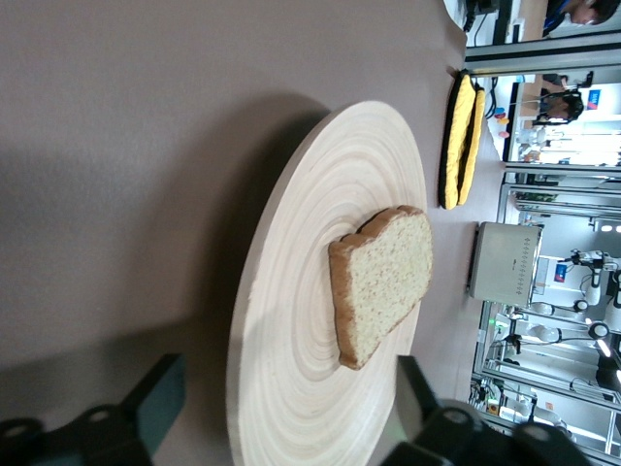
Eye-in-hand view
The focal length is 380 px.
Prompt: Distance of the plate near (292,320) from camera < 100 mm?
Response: Nope.

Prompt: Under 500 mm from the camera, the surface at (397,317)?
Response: Yep.

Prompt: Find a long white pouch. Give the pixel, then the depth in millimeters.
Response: I don't see the long white pouch anywhere in the frame.

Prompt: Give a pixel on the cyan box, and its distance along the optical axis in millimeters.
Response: I can't find the cyan box in this picture.

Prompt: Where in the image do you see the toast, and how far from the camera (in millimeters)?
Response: (383,282), 331 mm

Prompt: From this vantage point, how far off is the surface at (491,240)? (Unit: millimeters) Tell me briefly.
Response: 1159 mm from the camera.

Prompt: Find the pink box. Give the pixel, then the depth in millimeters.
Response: I can't see the pink box here.

